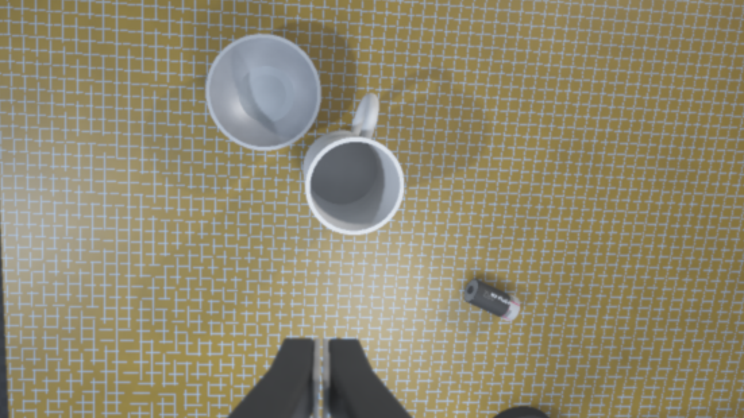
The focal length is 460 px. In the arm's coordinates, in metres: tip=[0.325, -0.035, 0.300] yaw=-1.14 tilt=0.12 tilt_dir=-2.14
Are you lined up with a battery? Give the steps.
Battery: at (492, 300)
Going straight down, the gripper lands at: (301, 175)
Offset right in the image ≈ 0.192 m
Offset up in the image ≈ -0.121 m
Image right, in the arm's axes = (cos(yaw), sin(yaw)) = (cos(-1.14), sin(-1.14)) = (0.418, -0.909)
Image up, in the arm's axes = (-sin(yaw), cos(yaw)) = (0.909, 0.418)
Move = offset right * image right + offset up * image up = 0.192 * (0.418, -0.909) + (-0.121) * (0.909, 0.418) = (-0.030, -0.225) m
Target = tip + move = (0.325, -0.035) + (-0.030, -0.225) = (0.295, -0.260) m
Length of the move = sqrt((-0.030)^2 + (-0.225)^2) = 0.227 m
Lined up (within 0.02 m)? 0.227 >= 0.02, so no
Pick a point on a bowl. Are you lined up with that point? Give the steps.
Bowl: at (263, 92)
Going straight down, the gripper lands at: (301, 175)
Offset right in the image ≈ -0.037 m
Offset up in the image ≈ 0.081 m
Image right, in the arm's axes = (cos(yaw), sin(yaw)) = (cos(-1.14), sin(-1.14)) = (0.418, -0.909)
Image up, in the arm's axes = (-sin(yaw), cos(yaw)) = (0.909, 0.418)
Move = offset right * image right + offset up * image up = -0.037 * (0.418, -0.909) + 0.081 * (0.909, 0.418) = (0.058, 0.067) m
Target = tip + move = (0.325, -0.035) + (0.058, 0.067) = (0.383, 0.032) m
Length of the move = sqrt(0.058^2 + 0.067^2) = 0.089 m
Lined up (within 0.02 m)? 0.089 >= 0.02, so no
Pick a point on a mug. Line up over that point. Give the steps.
Mug: at (353, 175)
Going straight down, the gripper lands at: (301, 175)
Offset right in the image ≈ 0.050 m
Offset up in the image ≈ 0.001 m
Image right, in the arm's axes = (cos(yaw), sin(yaw)) = (cos(-1.14), sin(-1.14)) = (0.418, -0.909)
Image up, in the arm's axes = (-sin(yaw), cos(yaw)) = (0.909, 0.418)
Move = offset right * image right + offset up * image up = 0.050 * (0.418, -0.909) + 0.001 * (0.909, 0.418) = (0.022, -0.045) m
Target = tip + move = (0.325, -0.035) + (0.022, -0.045) = (0.347, -0.080) m
Length of the move = sqrt(0.022^2 + (-0.045)^2) = 0.050 m
Lined up before the move (within 0.02 m)? 0.050 >= 0.02, so no
